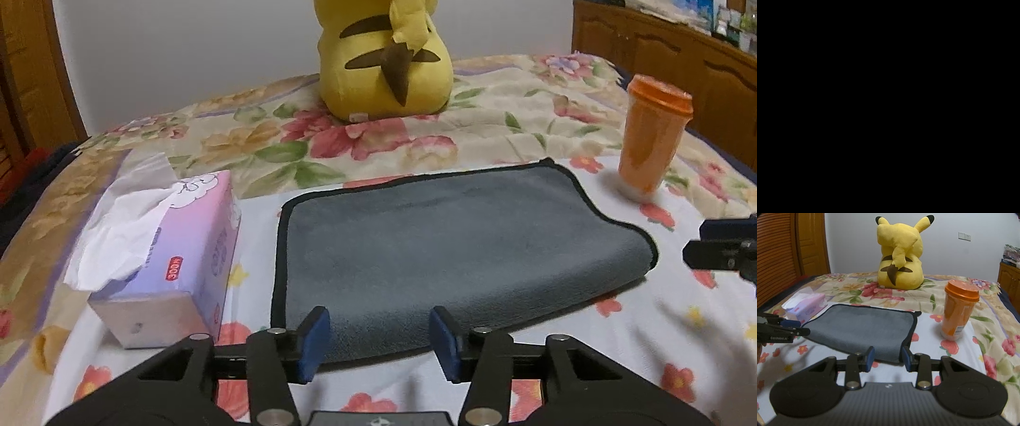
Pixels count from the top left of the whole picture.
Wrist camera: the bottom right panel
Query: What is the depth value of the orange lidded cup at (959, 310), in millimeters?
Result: 221 mm.
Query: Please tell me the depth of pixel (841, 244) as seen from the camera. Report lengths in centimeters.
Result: 147.2 cm.
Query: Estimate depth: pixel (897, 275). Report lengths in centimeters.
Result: 53.5 cm.
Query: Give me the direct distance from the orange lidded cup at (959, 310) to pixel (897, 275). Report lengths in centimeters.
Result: 38.1 cm.
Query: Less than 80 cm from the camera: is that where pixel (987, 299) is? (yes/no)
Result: Yes.
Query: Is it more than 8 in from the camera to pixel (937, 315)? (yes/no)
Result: Yes.
